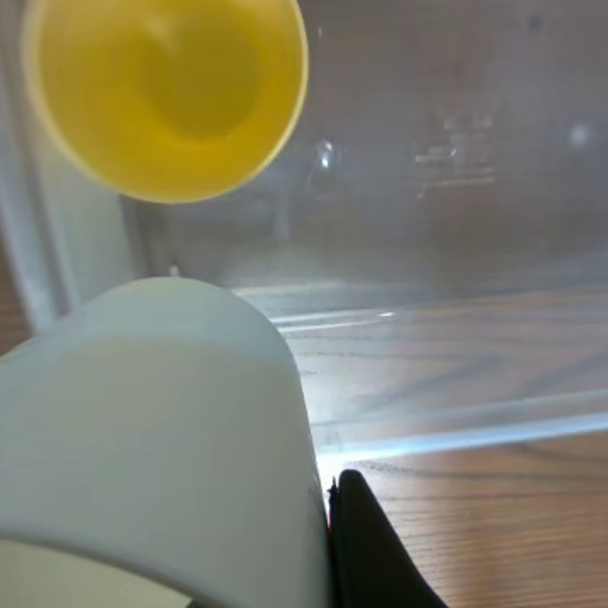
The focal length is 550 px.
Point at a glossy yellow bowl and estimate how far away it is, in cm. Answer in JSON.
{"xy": [166, 78], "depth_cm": 22.3}
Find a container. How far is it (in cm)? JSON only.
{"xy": [500, 238], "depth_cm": 26.6}
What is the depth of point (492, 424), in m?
0.303
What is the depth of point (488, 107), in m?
0.243
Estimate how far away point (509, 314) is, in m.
0.281
